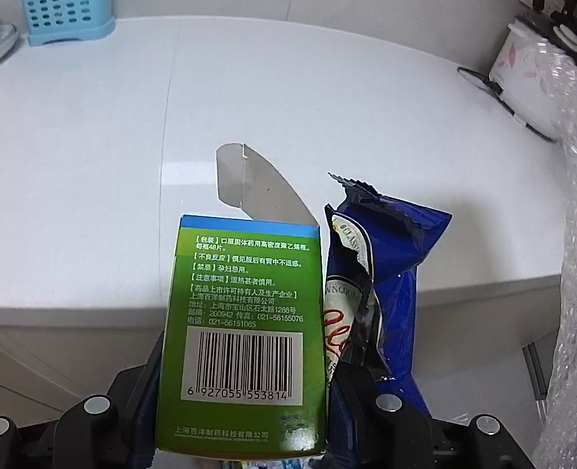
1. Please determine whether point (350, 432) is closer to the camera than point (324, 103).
Yes.
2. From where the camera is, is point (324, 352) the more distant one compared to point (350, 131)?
No.
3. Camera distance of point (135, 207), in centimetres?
About 26.4 cm.
